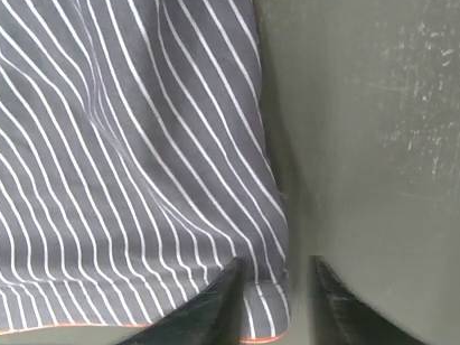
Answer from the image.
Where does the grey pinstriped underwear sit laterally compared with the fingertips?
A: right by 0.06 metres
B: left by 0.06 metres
B
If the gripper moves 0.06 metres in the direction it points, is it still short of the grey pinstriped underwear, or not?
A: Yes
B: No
B
